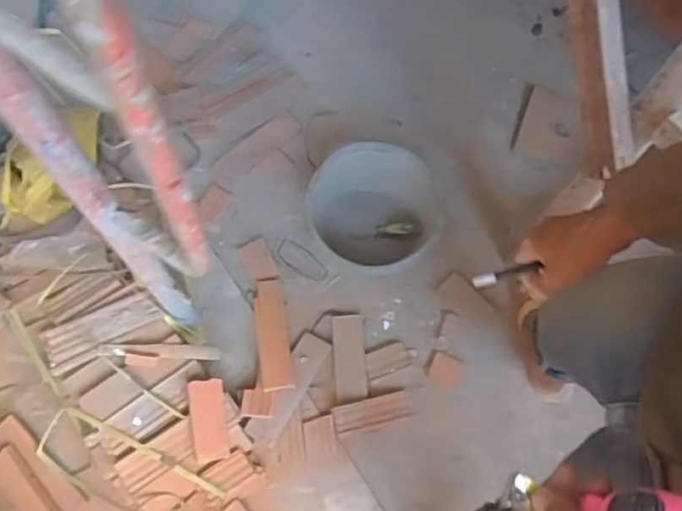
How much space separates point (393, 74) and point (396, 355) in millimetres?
666

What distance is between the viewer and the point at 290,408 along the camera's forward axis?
1195mm

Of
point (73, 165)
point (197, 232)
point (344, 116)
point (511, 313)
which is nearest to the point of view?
point (197, 232)

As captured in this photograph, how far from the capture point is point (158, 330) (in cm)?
117.1

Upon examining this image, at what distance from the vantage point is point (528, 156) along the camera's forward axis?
1421 mm

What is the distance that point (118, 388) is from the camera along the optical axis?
1.126 metres

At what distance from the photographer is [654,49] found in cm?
144.1

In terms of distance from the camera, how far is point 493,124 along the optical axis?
144.8cm

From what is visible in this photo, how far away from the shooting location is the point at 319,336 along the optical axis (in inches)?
49.87

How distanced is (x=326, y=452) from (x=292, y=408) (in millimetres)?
105

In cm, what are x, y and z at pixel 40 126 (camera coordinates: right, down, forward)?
(-26.5, -11.4, 53.8)

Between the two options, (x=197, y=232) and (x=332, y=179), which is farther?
(x=332, y=179)

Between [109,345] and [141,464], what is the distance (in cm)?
22.5

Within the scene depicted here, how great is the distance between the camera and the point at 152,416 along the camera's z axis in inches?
44.21

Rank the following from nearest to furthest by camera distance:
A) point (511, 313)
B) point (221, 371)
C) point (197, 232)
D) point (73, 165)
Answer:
point (197, 232), point (73, 165), point (221, 371), point (511, 313)

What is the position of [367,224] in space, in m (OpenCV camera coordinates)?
(0.054, -0.064, 1.289)

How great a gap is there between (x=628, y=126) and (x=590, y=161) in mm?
84

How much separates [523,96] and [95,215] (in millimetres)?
1093

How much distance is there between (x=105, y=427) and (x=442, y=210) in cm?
79.2

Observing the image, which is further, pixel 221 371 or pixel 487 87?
pixel 487 87

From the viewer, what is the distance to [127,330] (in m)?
1.156

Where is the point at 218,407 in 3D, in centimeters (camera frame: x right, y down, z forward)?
(-22.6, 28.2, 113.9)
